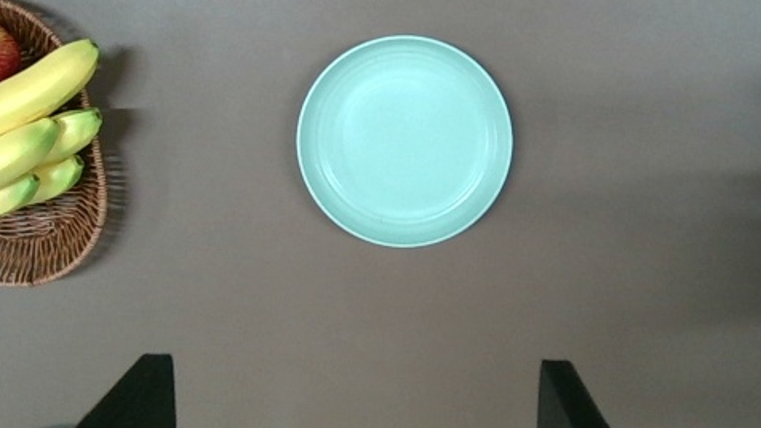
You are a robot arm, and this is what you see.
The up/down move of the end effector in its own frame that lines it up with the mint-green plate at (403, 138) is 4.7 cm up.
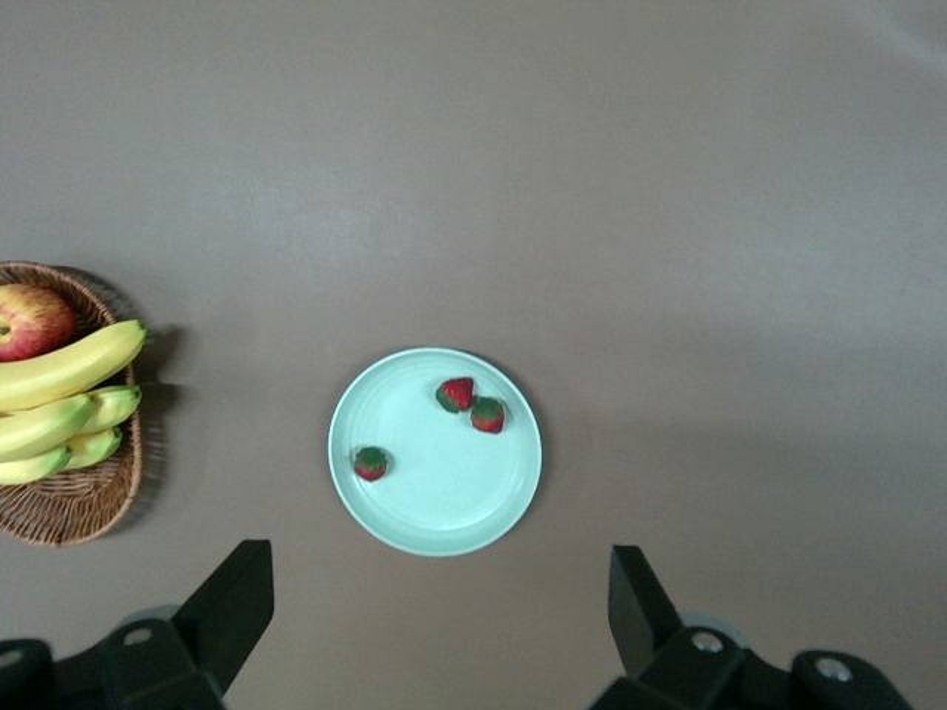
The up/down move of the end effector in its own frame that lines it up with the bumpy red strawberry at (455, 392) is 0.3 cm up.
